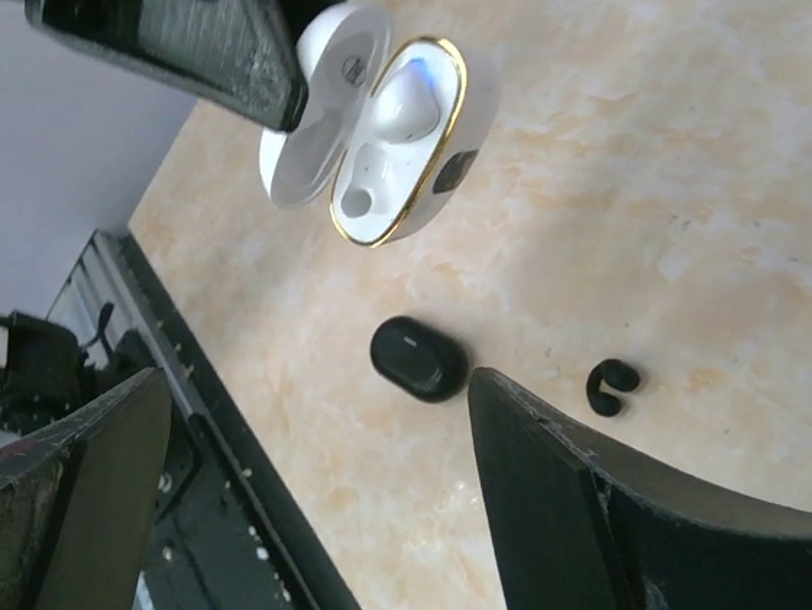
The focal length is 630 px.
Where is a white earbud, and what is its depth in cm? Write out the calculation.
Position in the image: (406, 115)
Edges: (391, 76), (413, 139)
Size in the image = √((413 − 391)² + (139 − 76)²) = 67 px
Actual size ≈ 1.4 cm
Distance from the camera = focal length × actual size / size in the image = 630 × 1.4 / 67 = 13.2 cm
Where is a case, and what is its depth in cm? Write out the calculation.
Position in the image: (392, 165)
Edges: (333, 224), (415, 38)
Size in the image = √((415 − 333)² + (224 − 38)²) = 203 px
Actual size ≈ 4.9 cm
Distance from the camera = focal length × actual size / size in the image = 630 × 4.9 / 203 = 15.2 cm
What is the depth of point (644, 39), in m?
0.336
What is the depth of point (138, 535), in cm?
12.4
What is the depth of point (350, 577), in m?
0.363
